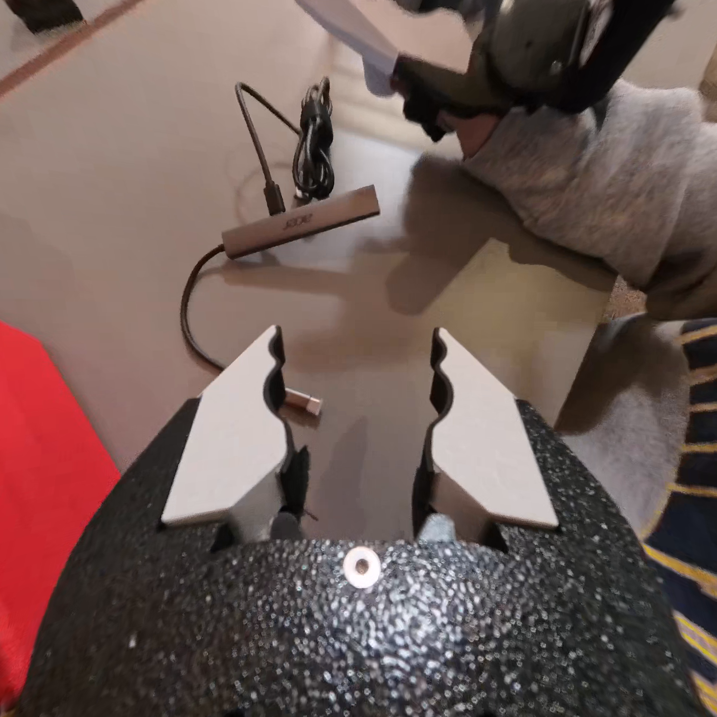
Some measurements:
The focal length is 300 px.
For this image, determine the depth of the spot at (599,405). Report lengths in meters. I'd say 0.216 m.
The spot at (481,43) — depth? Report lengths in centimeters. Close to 16.9 cm.
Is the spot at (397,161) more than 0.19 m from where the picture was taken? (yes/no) Yes.
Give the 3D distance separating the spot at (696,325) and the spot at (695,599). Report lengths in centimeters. 15.5 cm or so.
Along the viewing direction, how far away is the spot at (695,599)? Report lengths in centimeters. Roughly 13.1 cm from the viewpoint.
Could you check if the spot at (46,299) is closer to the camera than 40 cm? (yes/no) Yes.
